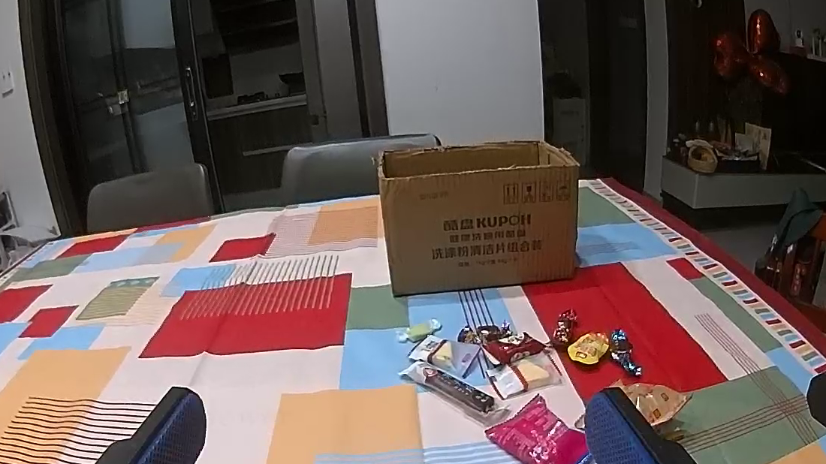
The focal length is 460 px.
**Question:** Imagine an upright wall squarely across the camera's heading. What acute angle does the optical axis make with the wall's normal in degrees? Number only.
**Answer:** 22

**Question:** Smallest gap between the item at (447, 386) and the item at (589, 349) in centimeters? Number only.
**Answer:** 10.0

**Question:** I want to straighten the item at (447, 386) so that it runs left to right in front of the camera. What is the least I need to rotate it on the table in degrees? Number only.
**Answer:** 42

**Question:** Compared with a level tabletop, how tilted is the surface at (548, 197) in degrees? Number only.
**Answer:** 89

